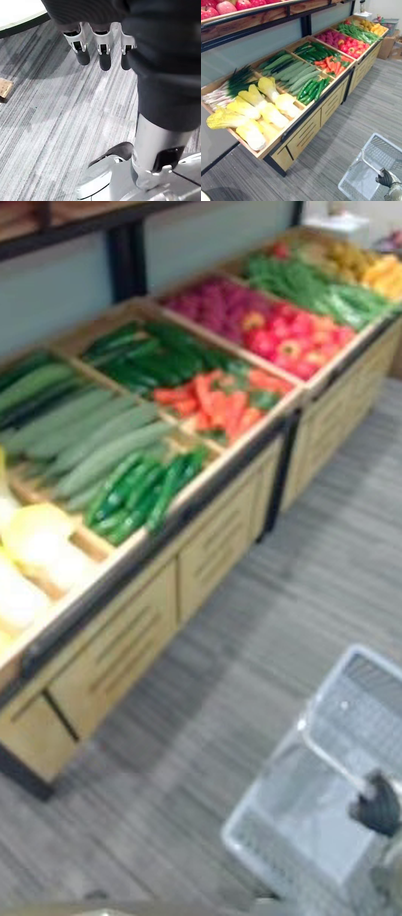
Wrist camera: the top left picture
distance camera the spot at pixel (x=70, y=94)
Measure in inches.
It's roughly 26.0in from the lens.
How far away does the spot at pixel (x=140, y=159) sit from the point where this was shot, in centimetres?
That's 8.5cm.
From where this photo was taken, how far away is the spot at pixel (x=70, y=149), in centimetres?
58.2cm.
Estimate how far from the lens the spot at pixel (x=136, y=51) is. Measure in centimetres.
Looks like 6.3cm.
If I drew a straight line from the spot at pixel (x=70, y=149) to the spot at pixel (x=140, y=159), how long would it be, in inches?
It comes to 21.2in.
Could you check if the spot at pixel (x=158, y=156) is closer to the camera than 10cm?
Yes.
